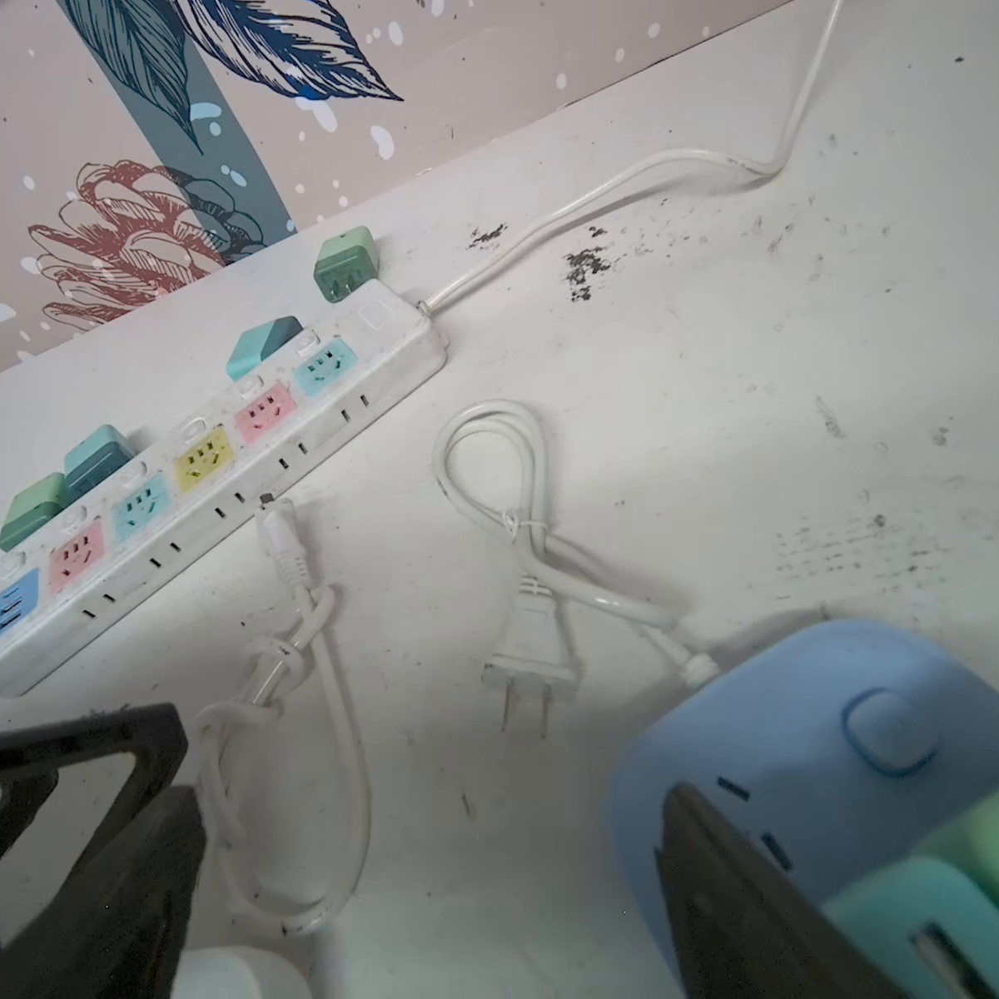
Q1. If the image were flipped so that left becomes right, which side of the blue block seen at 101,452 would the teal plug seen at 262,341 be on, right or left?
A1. Left

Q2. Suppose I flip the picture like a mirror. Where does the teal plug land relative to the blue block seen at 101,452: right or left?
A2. Left

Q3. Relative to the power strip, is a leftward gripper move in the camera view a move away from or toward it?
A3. Toward

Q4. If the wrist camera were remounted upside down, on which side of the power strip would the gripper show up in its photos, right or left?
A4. Left

